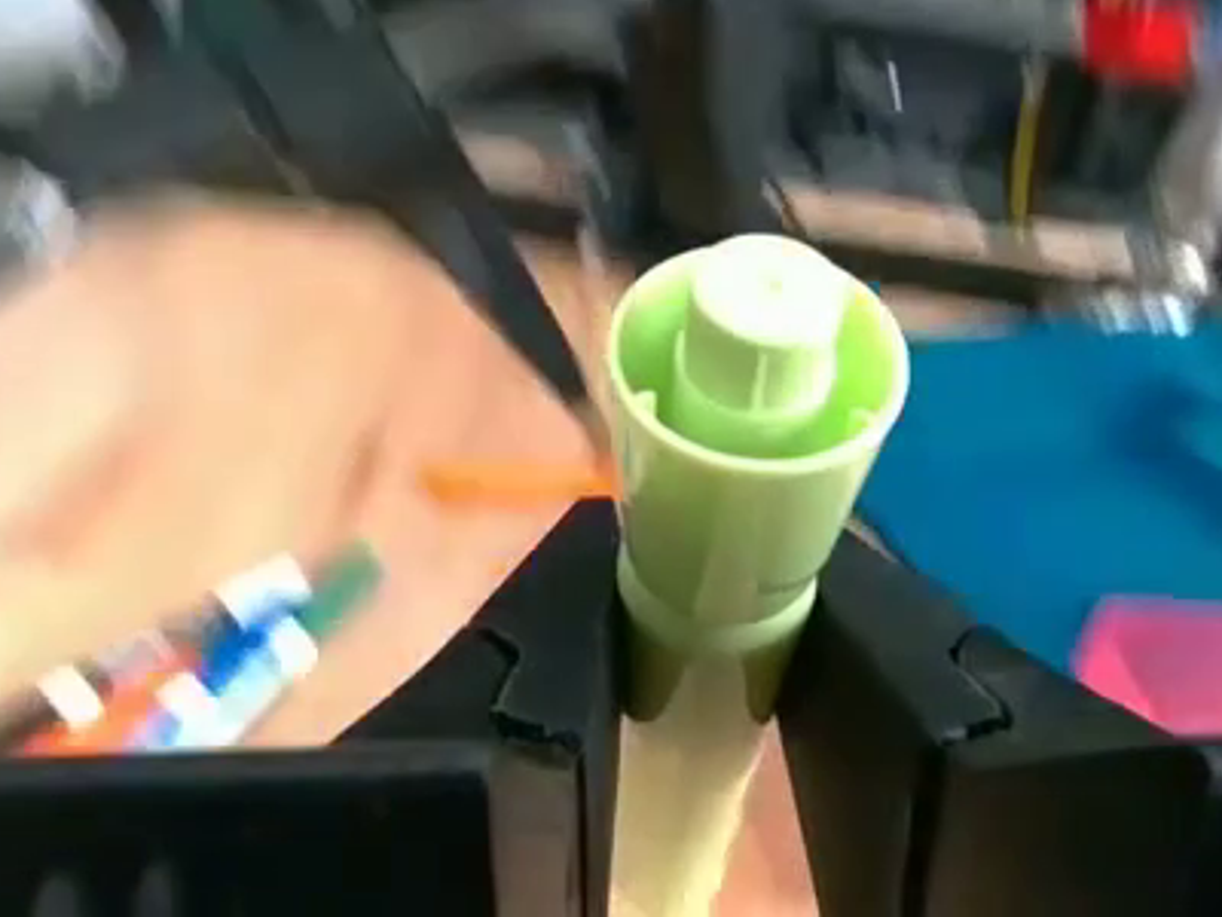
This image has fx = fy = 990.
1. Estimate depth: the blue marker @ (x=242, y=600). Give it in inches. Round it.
14 in.
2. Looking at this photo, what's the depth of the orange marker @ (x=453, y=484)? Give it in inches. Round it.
17 in.
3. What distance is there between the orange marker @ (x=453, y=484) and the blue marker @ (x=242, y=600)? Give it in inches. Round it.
4 in.
